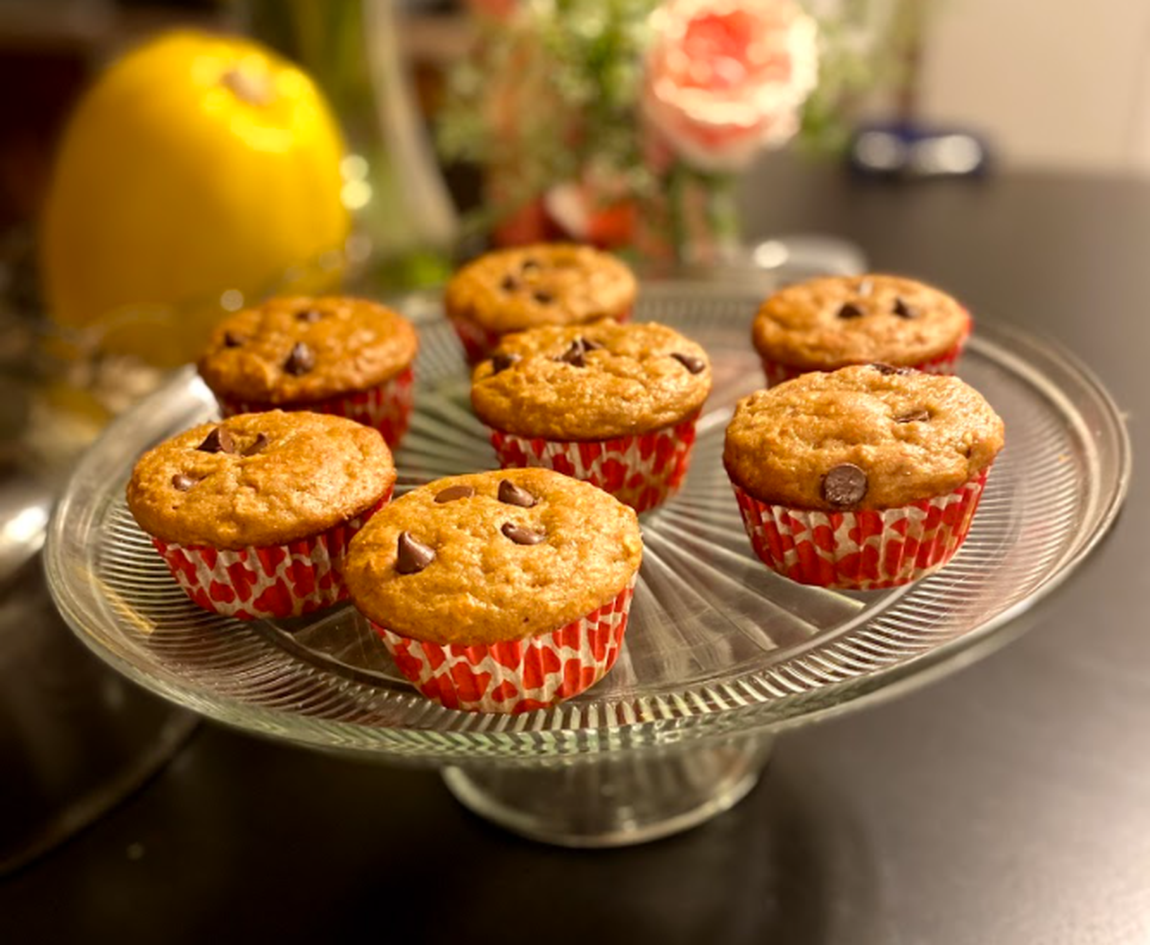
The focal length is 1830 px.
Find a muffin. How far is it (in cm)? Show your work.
Pixel: (499, 587)
Opposite edges: (350, 590), (633, 583)
Apparent span = sqrt((633 - 350)^2 + (590 - 583)^2) = 283 px
True span ≈ 7.4 cm
Depth = focal length * true span / apparent span = 1830 * 7.4 / 283 = 47.9 cm
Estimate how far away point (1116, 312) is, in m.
0.790
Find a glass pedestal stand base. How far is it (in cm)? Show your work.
Pixel: (616, 794)
Opposite edges: (468, 807), (757, 776)
Apparent span = sqrt((757 - 468)^2 + (807 - 776)^2) = 291 px
True span ≈ 8.4 cm
Depth = focal length * true span / apparent span = 1830 * 8.4 / 291 = 52.8 cm
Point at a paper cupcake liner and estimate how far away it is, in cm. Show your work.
Pixel: (514, 664)
Opposite edges: (407, 678), (621, 644)
Apparent span = sqrt((621 - 407)^2 + (678 - 644)^2) = 217 px
True span ≈ 5.6 cm
Depth = focal length * true span / apparent span = 1830 * 5.6 / 217 = 47.2 cm
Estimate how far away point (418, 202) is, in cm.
79.8
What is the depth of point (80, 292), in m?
0.701
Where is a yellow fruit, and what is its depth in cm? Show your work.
Pixel: (190, 190)
Opposite edges: (69, 325), (297, 69)
Apparent span = sqrt((297 - 69)^2 + (325 - 69)^2) = 343 px
True span ≈ 12.9 cm
Depth = focal length * true span / apparent span = 1830 * 12.9 / 343 = 68.8 cm
